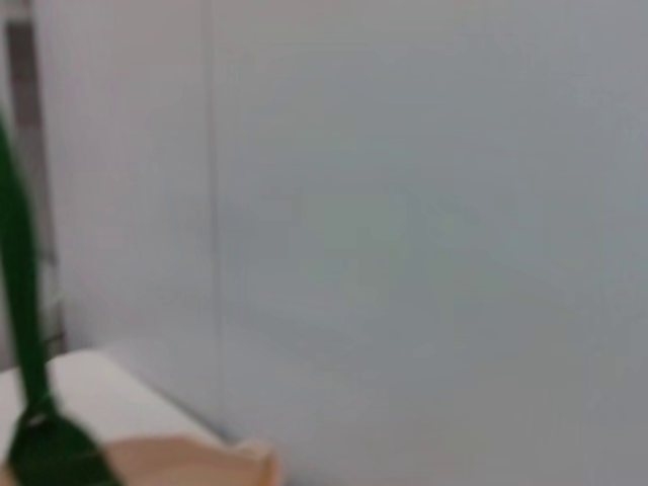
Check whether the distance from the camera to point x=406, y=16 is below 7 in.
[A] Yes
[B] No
B

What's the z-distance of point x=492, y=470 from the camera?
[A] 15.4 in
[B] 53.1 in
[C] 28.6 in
A

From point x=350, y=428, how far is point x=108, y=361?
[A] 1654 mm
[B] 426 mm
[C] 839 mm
B

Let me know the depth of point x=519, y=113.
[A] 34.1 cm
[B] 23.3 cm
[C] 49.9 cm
A

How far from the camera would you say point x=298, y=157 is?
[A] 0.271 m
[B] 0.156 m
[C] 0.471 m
C

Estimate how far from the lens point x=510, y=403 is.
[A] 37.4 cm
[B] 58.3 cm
A

